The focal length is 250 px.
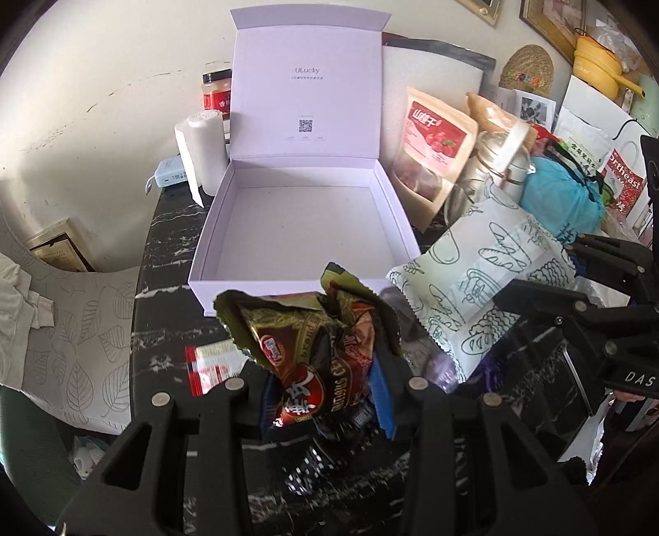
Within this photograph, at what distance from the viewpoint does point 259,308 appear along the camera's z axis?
9.0cm

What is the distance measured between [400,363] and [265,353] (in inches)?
2.03

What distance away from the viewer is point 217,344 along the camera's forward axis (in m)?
0.221

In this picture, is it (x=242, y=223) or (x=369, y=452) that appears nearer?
(x=369, y=452)

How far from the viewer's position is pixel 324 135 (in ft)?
1.108

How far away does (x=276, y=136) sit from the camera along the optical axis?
0.331m

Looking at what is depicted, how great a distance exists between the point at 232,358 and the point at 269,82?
363mm

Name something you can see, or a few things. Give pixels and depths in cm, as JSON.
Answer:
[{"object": "black marble table", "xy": [164, 231], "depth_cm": 32.0}, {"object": "open lilac box", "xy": [302, 223], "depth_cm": 33.8}, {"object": "crinkly brown snack bag", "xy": [313, 342], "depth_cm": 9.3}]

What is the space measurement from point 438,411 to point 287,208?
0.332 meters

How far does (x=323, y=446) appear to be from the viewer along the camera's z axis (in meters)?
0.156

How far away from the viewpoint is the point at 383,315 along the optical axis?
0.119 meters

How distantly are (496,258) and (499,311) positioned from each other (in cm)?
2.9

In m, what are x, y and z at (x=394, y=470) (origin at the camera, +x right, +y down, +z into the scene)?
(0.061, 0.182, 0.166)

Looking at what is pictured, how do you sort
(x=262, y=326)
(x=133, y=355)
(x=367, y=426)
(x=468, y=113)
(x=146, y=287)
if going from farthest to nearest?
(x=468, y=113) > (x=146, y=287) > (x=133, y=355) > (x=367, y=426) > (x=262, y=326)

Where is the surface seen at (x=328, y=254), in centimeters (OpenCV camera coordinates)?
(0.2, -1.5, 30.8)

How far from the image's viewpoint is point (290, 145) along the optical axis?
34.0 cm

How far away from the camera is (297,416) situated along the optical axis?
0.300ft
